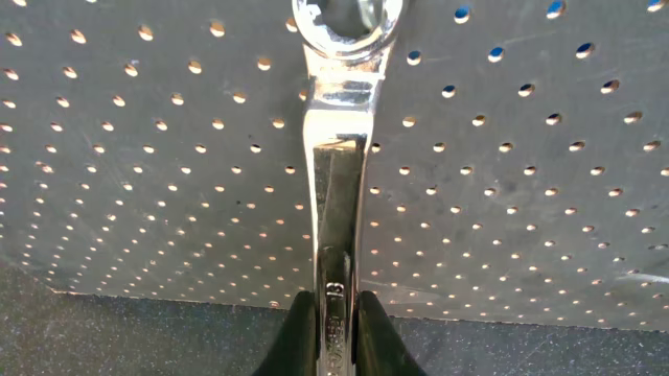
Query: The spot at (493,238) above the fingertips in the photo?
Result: Yes.
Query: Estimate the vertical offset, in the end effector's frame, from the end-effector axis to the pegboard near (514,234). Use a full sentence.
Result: The up/down move of the end effector in its own frame that lines it up with the pegboard near (514,234) is 2.4 centimeters down.
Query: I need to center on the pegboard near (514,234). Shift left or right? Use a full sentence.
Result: The pegboard near (514,234) lies to the gripper's right.
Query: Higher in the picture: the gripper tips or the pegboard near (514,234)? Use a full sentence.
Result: In the picture, the pegboard near (514,234) appears higher than the gripper tips.
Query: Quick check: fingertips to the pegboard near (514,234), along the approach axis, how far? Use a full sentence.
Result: The forward offset of the pegboard near (514,234) from the gripper's fingertips along the approach axis is 8.0 centimeters.
